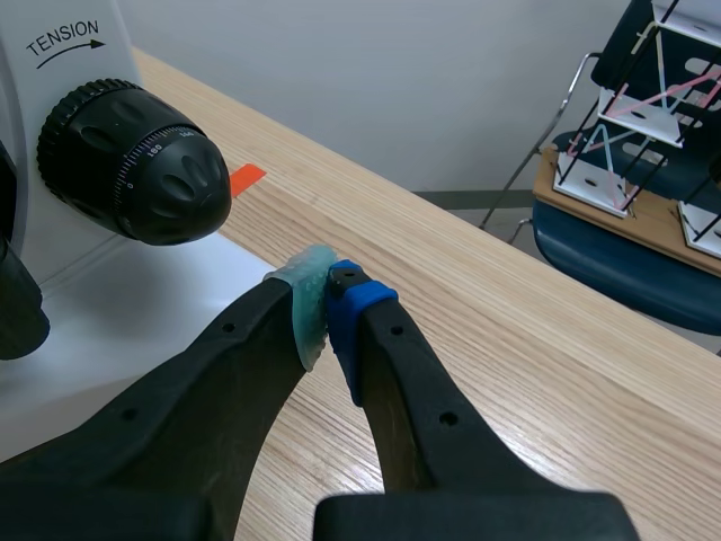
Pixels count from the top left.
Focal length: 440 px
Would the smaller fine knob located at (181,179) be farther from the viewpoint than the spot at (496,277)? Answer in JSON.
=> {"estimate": false}
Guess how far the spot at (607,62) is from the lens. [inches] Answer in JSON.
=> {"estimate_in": 37.1}
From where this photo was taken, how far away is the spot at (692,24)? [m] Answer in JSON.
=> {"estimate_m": 0.755}
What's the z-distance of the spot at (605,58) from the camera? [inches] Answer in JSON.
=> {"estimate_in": 37.1}
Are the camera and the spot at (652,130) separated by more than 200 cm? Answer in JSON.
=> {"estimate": false}
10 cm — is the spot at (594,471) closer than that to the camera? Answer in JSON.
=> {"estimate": false}
